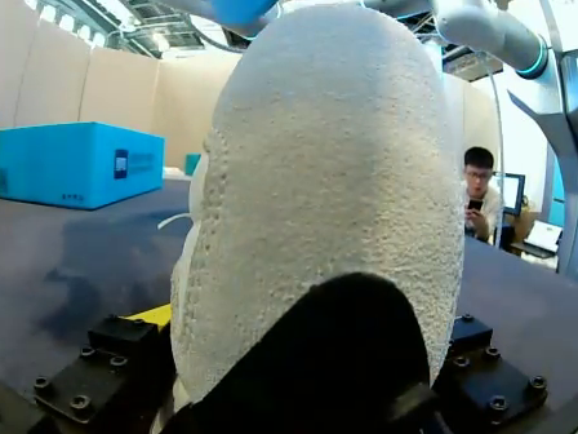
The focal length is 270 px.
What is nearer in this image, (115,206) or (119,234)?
(119,234)

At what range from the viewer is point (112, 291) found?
0.508ft

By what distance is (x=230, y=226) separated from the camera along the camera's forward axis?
0.06 m

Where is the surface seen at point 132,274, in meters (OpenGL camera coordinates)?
(-0.123, -0.047, -0.187)

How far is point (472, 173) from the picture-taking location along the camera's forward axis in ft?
4.09

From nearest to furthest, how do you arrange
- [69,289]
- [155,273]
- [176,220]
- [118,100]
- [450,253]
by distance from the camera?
[450,253], [69,289], [155,273], [176,220], [118,100]

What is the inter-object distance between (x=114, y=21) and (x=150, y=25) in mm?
937

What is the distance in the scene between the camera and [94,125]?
0.33m

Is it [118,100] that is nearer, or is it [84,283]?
[84,283]

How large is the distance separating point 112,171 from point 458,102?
107.05 inches

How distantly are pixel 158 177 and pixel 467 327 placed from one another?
2.379 feet

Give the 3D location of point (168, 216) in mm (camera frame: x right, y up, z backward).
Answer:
(-186, -1, -393)

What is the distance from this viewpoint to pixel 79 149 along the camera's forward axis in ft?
1.08

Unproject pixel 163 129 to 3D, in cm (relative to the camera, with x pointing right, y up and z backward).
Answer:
(-128.0, 86.5, -245.7)

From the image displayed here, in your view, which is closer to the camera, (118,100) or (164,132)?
(118,100)

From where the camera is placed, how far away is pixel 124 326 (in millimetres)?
68

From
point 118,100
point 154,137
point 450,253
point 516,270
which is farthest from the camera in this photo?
point 118,100

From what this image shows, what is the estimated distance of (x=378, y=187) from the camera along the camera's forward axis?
53 mm

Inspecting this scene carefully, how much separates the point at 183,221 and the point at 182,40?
652.1 centimetres

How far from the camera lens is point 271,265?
0.05 metres

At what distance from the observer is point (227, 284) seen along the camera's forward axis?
5.5cm

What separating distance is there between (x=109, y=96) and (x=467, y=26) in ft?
8.96

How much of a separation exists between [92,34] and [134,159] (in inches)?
256.04
